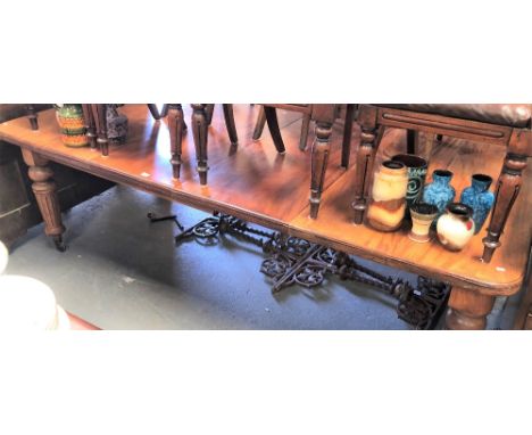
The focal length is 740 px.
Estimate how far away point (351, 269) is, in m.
3.84
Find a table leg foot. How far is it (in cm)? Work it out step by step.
Location: (46, 196)
Edge pixels: (32, 152), (61, 251)
Size in pixels = sqrt((61 - 32)**2 + (251 - 152)**2) = 103 px
Physical size ~ 53.7 cm
Depth = focal length * physical size / size in pixels = 740 * 53.7 / 103 = 385.8 cm
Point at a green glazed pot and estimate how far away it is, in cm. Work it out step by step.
Location: (72, 125)
Edge pixels: (65, 104), (79, 146)
Size in pixels = sqrt((79 - 65)**2 + (146 - 104)**2) = 44 px
Physical size ~ 21.2 cm
Depth = focal length * physical size / size in pixels = 740 * 21.2 / 44 = 356.5 cm
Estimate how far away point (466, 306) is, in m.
2.75
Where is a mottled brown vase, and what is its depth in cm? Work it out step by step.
Location: (388, 196)
Edge pixels: (382, 230), (395, 162)
Size in pixels = sqrt((395 - 382)**2 + (230 - 162)**2) = 69 px
Physical size ~ 26.4 cm
Depth = focal length * physical size / size in pixels = 740 * 26.4 / 69 = 283.1 cm
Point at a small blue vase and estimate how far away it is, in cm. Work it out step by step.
Location: (479, 198)
Edge pixels: (475, 234), (479, 174)
Size in pixels = sqrt((479 - 475)**2 + (234 - 174)**2) = 60 px
Physical size ~ 22.7 cm
Depth = focal length * physical size / size in pixels = 740 * 22.7 / 60 = 280.0 cm
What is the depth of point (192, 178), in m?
3.30
